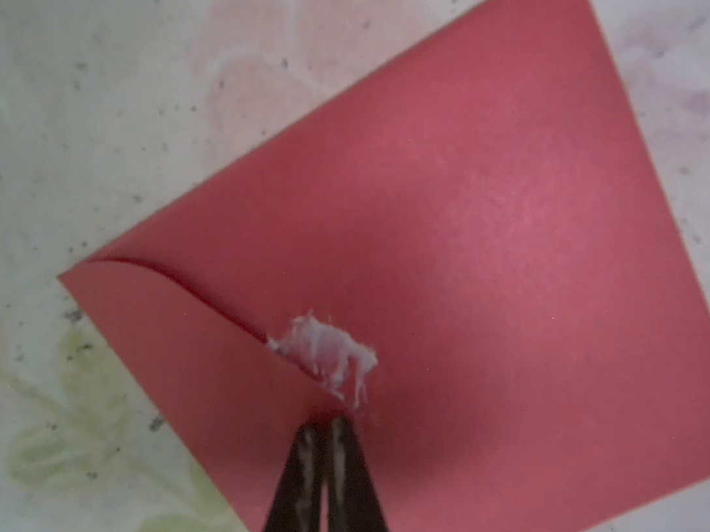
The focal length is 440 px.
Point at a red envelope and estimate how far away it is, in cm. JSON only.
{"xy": [452, 215], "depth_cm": 8.5}
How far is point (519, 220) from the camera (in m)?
0.085
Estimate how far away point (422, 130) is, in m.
0.081
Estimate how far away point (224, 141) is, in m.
0.082
